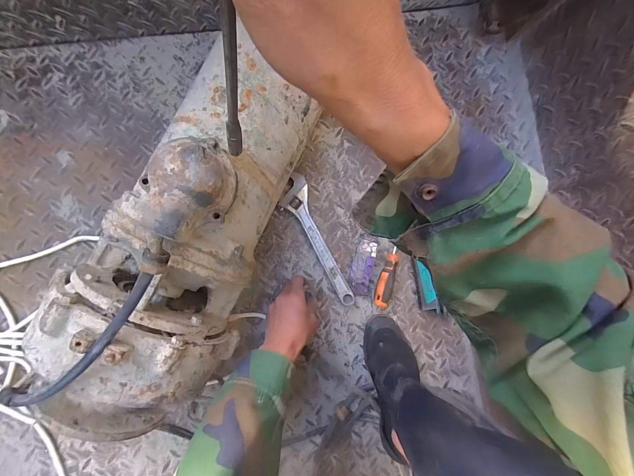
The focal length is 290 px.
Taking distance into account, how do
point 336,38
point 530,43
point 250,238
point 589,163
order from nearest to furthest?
point 336,38
point 250,238
point 589,163
point 530,43

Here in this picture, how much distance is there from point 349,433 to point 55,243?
68.7 centimetres

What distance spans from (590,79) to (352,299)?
0.60m

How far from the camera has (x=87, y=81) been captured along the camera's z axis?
55.7 cm

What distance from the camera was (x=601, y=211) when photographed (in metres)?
0.53

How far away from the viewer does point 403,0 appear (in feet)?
2.00

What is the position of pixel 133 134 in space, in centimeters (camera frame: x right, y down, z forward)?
(-36.4, -20.4, 57.4)

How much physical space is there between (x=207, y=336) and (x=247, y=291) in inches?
7.53

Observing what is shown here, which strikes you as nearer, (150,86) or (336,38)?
(336,38)

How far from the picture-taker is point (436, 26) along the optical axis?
25.23 inches

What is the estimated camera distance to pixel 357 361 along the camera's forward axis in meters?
0.60

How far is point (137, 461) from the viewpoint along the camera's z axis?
1.848 ft

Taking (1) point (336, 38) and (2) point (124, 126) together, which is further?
(2) point (124, 126)

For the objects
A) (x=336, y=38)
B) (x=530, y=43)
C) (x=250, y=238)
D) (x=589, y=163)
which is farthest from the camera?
(x=530, y=43)

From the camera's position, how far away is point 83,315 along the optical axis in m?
0.32

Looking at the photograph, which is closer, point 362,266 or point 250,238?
point 250,238

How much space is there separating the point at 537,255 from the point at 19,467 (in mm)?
876

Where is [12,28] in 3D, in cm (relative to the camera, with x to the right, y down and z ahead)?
(-53.9, -37.0, 51.2)

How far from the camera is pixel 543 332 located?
0.19m

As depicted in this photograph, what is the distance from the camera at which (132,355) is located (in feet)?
1.07

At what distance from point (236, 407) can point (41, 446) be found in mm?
502

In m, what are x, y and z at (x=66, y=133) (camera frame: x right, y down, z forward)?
(-0.479, -0.200, 0.554)

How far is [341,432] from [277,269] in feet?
1.17
